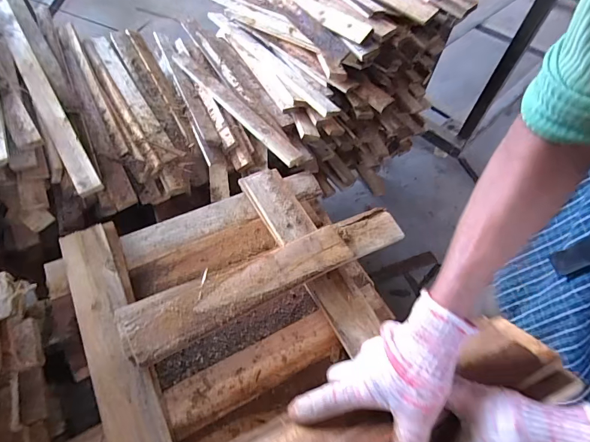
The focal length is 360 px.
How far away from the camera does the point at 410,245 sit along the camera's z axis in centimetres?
126.9

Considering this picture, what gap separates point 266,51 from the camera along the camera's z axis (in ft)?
3.219

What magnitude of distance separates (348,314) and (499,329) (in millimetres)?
227

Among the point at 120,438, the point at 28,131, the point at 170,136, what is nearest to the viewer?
the point at 120,438

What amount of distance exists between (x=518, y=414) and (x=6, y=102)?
93.3 centimetres

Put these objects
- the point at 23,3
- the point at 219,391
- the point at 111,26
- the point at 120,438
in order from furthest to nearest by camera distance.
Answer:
1. the point at 111,26
2. the point at 23,3
3. the point at 219,391
4. the point at 120,438

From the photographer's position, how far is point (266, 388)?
535mm

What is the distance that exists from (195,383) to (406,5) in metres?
0.847

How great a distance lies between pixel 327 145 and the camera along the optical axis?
98.7cm

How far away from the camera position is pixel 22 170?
25.18 inches

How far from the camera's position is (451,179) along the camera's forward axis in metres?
1.452

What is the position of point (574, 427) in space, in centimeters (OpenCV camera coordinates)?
(22.0, 16.3, 29.0)

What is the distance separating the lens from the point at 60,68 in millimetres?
830

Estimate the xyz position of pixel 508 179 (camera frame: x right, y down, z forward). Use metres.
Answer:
(0.189, -0.036, 0.324)

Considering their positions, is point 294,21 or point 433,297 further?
point 294,21

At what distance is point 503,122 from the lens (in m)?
1.601

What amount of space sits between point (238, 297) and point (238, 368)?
0.107 metres

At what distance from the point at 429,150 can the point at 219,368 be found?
1.314 meters

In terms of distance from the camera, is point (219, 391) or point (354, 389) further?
point (219, 391)

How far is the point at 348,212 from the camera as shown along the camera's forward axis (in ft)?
4.548

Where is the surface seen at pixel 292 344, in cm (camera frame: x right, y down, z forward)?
(-0.5, 19.7, 57.7)

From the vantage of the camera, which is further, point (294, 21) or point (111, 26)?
point (111, 26)

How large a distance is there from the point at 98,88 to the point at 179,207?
0.347 metres
